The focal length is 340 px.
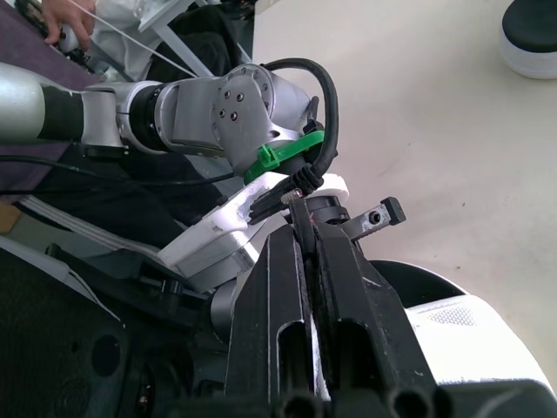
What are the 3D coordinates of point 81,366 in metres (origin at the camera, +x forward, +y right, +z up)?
(0.263, -0.157, -0.121)

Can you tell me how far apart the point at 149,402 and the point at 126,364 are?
4.5cm

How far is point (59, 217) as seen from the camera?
0.72 meters

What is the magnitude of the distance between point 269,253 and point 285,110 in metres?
0.15

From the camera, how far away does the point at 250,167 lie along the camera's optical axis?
207 millimetres

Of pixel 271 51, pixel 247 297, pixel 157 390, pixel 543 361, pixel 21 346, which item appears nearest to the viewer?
pixel 247 297

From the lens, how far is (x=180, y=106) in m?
0.27

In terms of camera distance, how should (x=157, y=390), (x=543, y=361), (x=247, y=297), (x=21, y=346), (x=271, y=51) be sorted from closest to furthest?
(x=247, y=297)
(x=543, y=361)
(x=21, y=346)
(x=157, y=390)
(x=271, y=51)

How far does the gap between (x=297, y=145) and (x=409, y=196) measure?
3.75 inches

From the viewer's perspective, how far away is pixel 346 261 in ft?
0.24

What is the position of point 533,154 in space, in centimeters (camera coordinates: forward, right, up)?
(20.8, 15.7, 3.6)

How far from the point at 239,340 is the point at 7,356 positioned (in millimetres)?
247

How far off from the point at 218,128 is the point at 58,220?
66.5 centimetres

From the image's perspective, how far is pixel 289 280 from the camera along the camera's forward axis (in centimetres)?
7.0

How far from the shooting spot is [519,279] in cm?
18.0

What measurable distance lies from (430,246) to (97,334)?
27.1 centimetres

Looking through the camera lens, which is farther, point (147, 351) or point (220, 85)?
point (147, 351)

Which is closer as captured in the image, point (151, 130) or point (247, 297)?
point (247, 297)

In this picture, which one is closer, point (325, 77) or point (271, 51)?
point (325, 77)

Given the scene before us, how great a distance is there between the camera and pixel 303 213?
0.09 meters

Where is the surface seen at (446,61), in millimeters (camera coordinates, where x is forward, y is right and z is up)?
(287, 142, 129)

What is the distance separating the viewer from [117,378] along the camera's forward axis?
0.29 meters

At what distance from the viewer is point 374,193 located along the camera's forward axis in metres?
0.25
